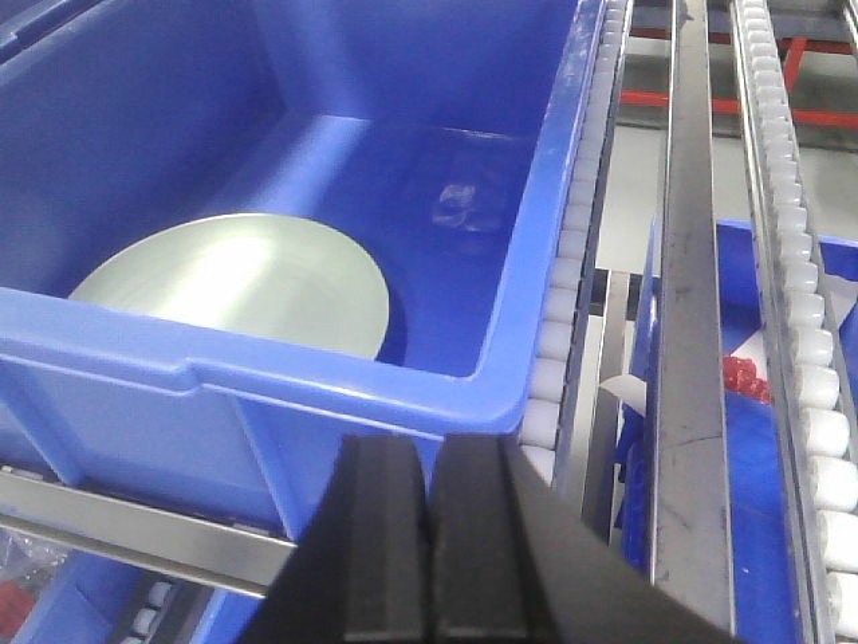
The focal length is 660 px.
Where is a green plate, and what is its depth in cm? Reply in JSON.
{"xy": [243, 285], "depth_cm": 49.5}
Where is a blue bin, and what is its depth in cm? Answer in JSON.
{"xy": [307, 374], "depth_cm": 23.0}
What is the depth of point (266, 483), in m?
0.325
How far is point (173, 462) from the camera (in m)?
0.333
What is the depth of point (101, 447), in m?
0.342
